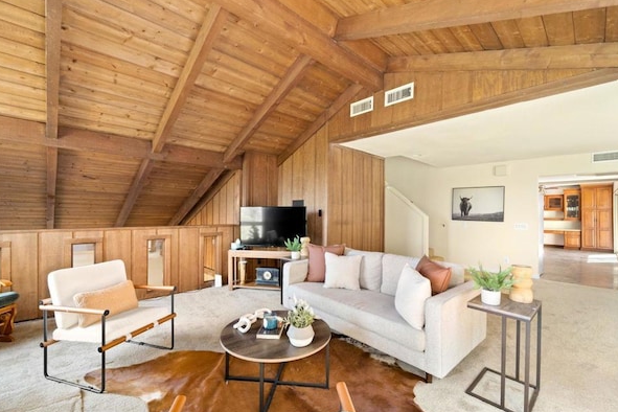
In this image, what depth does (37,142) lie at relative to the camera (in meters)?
3.59

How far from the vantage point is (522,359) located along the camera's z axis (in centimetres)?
252

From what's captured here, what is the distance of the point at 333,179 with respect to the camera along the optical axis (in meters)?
4.83

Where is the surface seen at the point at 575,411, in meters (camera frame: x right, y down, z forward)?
(1.75, 1.35, 1.83)

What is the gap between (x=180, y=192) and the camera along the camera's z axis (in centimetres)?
619

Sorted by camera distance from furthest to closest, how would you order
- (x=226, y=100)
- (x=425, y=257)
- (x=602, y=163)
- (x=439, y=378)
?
(x=602, y=163), (x=226, y=100), (x=425, y=257), (x=439, y=378)

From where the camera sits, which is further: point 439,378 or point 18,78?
point 18,78

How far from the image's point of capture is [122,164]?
15.7ft

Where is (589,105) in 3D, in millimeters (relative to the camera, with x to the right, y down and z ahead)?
(2860, -1028, 2890)

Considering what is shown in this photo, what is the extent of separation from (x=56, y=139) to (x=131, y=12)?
6.75 ft

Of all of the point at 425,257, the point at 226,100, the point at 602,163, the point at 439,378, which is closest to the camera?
the point at 439,378

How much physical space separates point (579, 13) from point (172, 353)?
14.4 feet

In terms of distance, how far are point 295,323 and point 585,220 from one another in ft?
37.1

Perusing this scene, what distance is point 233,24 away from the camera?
3.06m

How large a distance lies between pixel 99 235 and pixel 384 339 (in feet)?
12.5

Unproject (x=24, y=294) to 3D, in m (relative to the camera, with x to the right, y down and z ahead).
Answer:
(-3.30, 1.03, 3.34)

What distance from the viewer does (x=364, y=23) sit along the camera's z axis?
2846 mm

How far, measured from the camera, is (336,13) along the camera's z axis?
2986mm

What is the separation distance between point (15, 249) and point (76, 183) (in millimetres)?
1894

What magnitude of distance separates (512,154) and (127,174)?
22.9ft

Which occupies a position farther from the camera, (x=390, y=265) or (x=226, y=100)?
(x=226, y=100)

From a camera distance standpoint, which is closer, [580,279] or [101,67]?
[101,67]

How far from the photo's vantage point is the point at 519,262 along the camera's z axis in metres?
5.81
